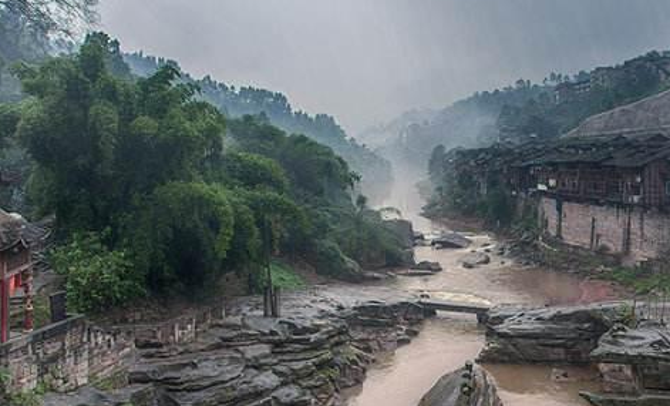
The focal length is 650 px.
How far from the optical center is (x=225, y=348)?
2573 centimetres

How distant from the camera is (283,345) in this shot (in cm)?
2706

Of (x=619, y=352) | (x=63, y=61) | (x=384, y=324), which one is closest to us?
(x=619, y=352)

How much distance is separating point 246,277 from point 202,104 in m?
9.35

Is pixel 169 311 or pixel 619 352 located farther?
pixel 169 311

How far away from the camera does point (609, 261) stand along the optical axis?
4577cm

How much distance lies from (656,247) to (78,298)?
3412 centimetres

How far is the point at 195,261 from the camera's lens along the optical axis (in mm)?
29826

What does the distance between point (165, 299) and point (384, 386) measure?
395 inches

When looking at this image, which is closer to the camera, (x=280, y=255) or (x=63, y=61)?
(x=63, y=61)

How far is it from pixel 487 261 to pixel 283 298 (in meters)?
24.7

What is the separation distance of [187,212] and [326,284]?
18.3 meters

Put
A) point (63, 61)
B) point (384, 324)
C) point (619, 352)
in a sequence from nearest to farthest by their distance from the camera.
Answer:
point (619, 352), point (63, 61), point (384, 324)

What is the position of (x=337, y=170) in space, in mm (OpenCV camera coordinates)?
(484, -2730, 54917)

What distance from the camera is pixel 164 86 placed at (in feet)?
99.7

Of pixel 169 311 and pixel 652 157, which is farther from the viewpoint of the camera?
pixel 652 157

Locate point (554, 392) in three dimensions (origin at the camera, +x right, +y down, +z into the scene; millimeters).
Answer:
(9238, 8018, 26045)

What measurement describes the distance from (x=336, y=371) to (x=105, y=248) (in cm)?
1023

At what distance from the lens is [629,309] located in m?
27.7

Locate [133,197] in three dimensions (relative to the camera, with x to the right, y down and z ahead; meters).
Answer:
(-7.84, -0.22, 27.90)

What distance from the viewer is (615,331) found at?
2507 centimetres

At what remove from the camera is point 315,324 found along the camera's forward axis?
29.9 meters

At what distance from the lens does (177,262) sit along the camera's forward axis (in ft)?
96.2
